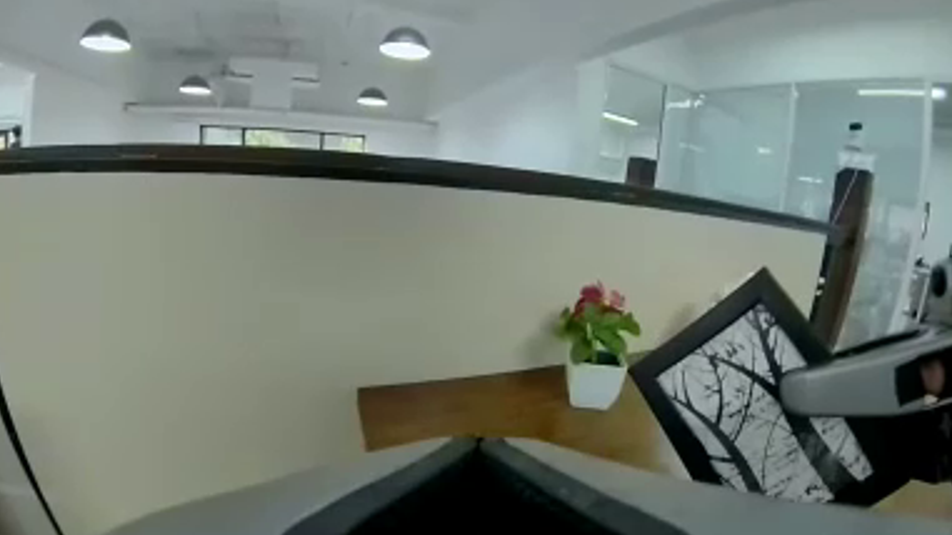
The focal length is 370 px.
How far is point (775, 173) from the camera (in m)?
2.982
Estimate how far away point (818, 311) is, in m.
1.074
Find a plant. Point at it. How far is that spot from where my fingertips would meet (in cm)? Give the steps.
Where the fingertips would meet: at (494, 429), depth: about 11.0 cm
Plant: at (595, 326), depth: about 43.0 cm
Ahead = object depth - fingertip depth = 43.0 - 11.0 = 32.0 cm
Right of the fingertips: about 14.3 cm
Down from the fingertips: about 2.9 cm
Total distance = sqrt(ahead^2 + right^2 + down^2) = sqrt(32.0^2 + 14.3^2 + 2.9^2) = 35.2 cm
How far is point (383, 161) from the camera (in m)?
0.424
